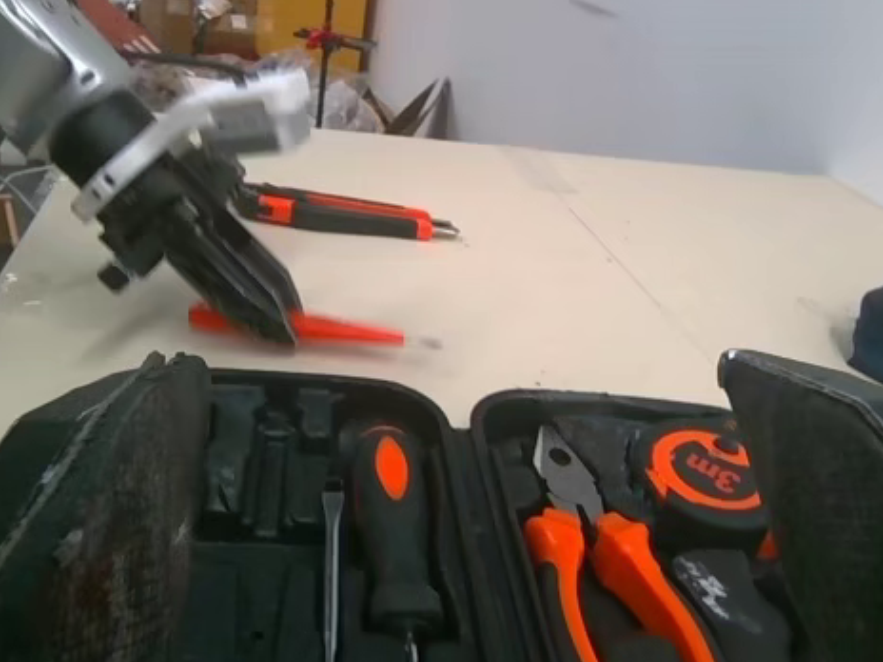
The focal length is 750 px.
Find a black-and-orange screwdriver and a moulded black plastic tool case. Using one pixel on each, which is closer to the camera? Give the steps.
Black-and-orange screwdriver: pixel (389, 472), depth ≈ 26.7 cm
Moulded black plastic tool case: pixel (115, 596), depth ≈ 6.6 cm
Depths: 6.6 < 26.7
Closer to the camera: moulded black plastic tool case
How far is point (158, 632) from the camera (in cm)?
7.6
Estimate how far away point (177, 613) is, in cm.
8.2
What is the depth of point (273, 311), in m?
0.356
